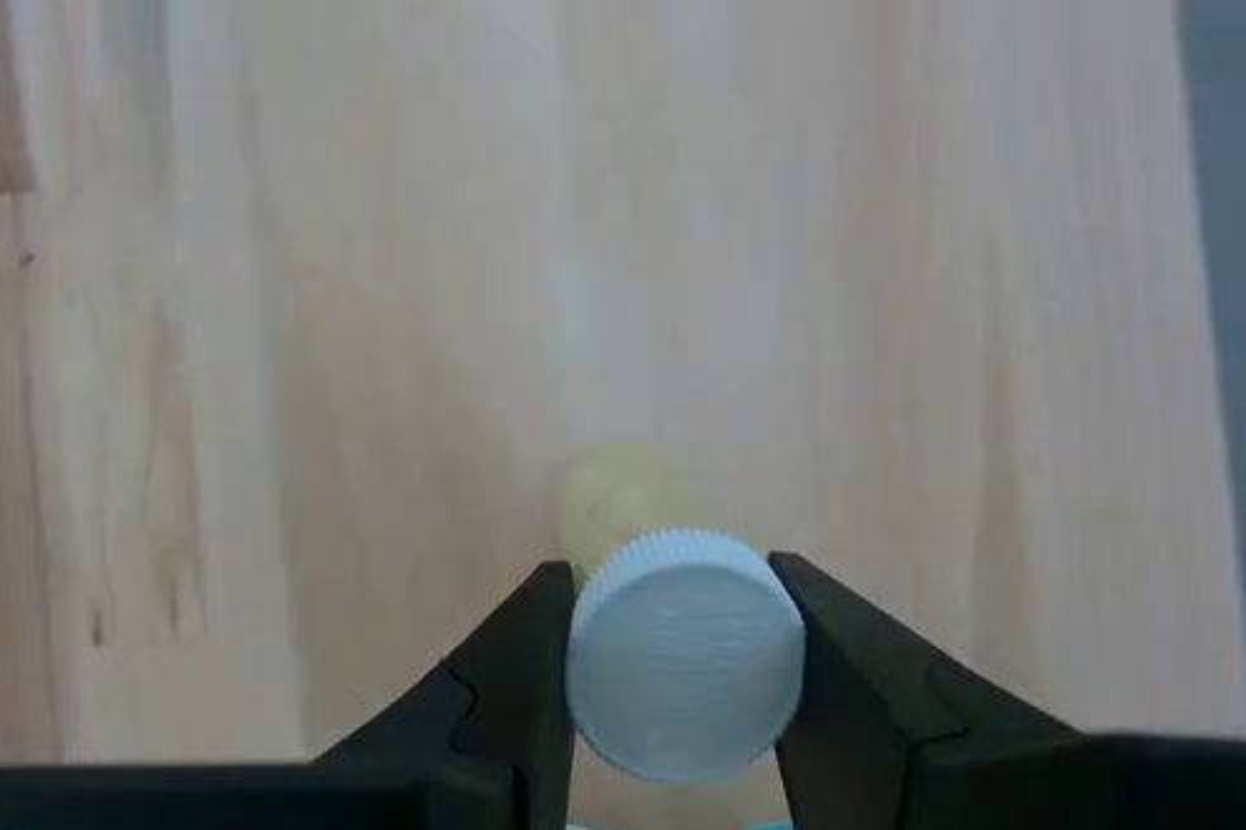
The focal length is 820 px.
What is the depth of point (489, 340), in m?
0.160
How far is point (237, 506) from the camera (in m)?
0.295
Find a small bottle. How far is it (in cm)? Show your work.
Location: (680, 647)
Edges: (572, 616), (796, 609)
Size in pixels = sqrt((796 - 572)^2 + (616 - 609)^2) = 224 px
Physical size: about 2.4 cm
Distance = focal length * physical size / size in pixels = 820 * 2.4 / 224 = 8.8 cm
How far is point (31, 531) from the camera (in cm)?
28.7
